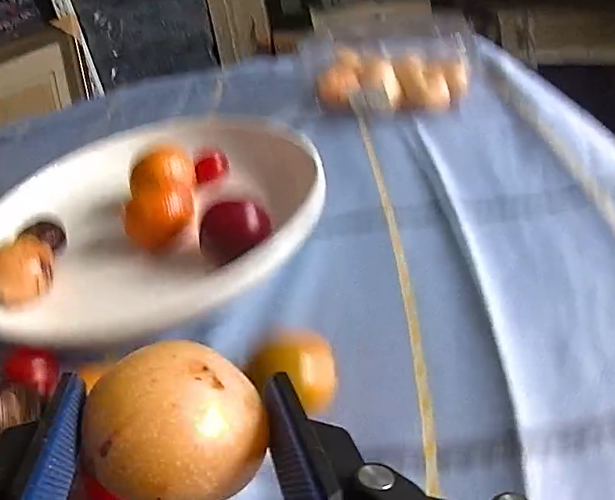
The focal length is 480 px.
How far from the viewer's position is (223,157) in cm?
35.5

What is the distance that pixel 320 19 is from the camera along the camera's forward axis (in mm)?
1247

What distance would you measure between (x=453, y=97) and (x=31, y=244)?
0.39 m

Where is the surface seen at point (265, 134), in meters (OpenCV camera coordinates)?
(-0.029, -0.088, 0.362)

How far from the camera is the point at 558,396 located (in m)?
0.19

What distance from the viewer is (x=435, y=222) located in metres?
0.30

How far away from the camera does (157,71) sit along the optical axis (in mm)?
1353

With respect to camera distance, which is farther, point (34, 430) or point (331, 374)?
point (331, 374)

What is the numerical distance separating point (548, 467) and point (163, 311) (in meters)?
0.18

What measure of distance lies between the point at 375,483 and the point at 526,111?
0.41 m

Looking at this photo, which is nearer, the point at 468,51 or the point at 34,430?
the point at 34,430

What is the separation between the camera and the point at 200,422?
9.8cm

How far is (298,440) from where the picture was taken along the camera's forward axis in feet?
0.31

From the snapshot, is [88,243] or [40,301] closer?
[40,301]

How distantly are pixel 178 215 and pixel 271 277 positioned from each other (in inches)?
2.75

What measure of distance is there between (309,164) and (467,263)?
0.12 metres

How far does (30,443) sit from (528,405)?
0.626 ft

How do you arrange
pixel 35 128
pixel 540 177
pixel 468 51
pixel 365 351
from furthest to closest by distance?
pixel 35 128 > pixel 468 51 > pixel 540 177 > pixel 365 351

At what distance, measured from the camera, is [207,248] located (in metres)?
0.27

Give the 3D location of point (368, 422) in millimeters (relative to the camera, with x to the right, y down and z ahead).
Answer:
(29, 72, 195)

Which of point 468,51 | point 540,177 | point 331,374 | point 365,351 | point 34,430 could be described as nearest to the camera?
point 34,430

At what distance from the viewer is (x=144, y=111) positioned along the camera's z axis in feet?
1.82

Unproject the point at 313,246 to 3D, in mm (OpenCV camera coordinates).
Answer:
(4, -2, 296)
